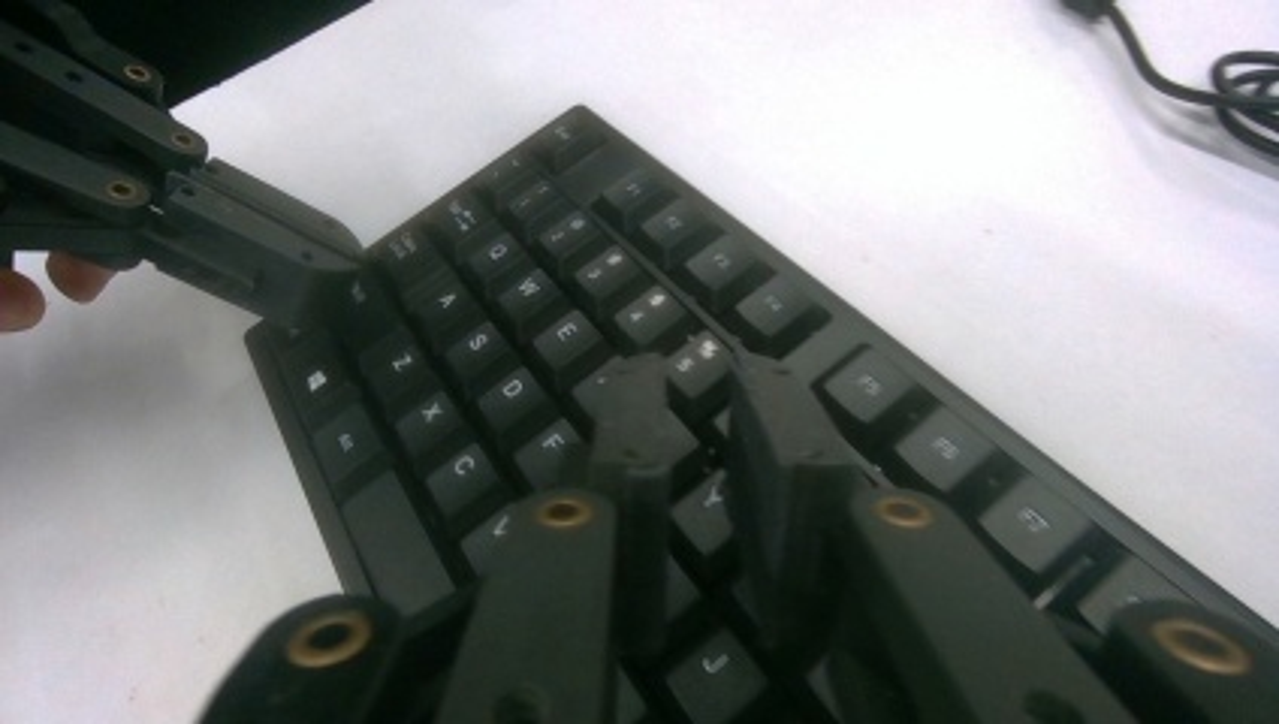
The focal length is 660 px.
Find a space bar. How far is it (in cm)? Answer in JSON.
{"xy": [405, 571], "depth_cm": 13.9}
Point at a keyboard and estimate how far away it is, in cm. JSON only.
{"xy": [574, 263], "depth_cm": 17.3}
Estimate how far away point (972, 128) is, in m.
0.198
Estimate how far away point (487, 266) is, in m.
0.179
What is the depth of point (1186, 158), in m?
0.176
